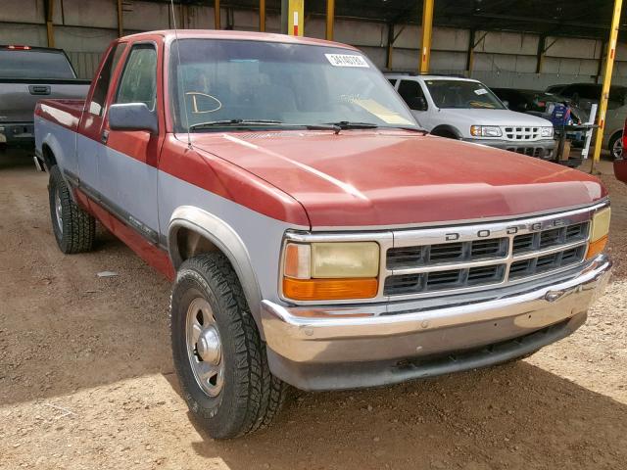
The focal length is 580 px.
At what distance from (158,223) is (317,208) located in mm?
1399

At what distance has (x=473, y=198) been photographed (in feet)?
7.35

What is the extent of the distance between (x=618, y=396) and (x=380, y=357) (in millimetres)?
1857

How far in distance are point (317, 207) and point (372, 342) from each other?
52 cm

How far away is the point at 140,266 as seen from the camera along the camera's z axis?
5031 millimetres

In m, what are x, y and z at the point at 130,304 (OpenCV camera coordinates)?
(-1.35, 0.51, 4.24)

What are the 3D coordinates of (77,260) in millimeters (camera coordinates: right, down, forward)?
(-2109, 232, 5152)

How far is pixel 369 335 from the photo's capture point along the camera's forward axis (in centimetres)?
205

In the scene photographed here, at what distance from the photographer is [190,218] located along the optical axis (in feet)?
8.59

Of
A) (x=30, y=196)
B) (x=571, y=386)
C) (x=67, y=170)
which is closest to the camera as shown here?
(x=571, y=386)

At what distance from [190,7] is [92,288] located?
15655 millimetres

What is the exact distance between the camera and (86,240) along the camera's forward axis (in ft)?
17.1

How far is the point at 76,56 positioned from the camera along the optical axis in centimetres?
1691

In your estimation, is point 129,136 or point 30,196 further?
point 30,196

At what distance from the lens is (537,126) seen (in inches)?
366

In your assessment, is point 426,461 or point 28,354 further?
point 28,354

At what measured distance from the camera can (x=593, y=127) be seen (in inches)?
389

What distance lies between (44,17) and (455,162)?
16845 millimetres

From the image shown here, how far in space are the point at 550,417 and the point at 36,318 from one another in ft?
10.8

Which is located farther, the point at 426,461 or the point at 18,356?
the point at 18,356

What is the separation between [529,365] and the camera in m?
3.51

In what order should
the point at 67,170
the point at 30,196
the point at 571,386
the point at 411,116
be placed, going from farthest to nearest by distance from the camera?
the point at 30,196, the point at 67,170, the point at 411,116, the point at 571,386

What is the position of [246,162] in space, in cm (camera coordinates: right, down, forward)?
(-29, -32, 249)
